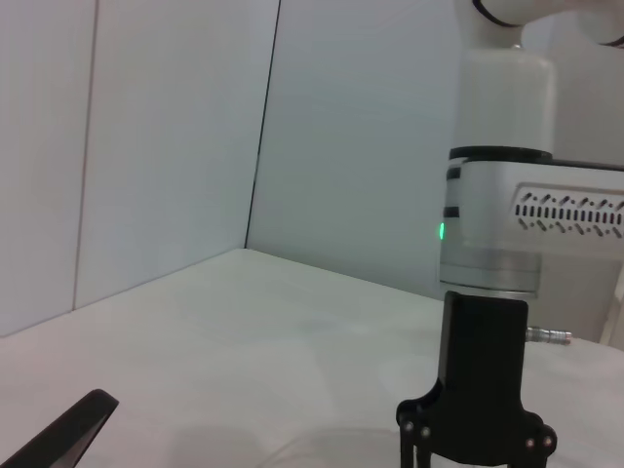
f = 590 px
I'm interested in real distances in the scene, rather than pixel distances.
est. distance the spot at (47, 269) to the spot at (321, 229):
0.455 meters
3D distance between the spot at (68, 137) and the spot at (153, 16):
0.165 meters
more distant of the spot at (68, 137) / the spot at (397, 151):
The spot at (397, 151)
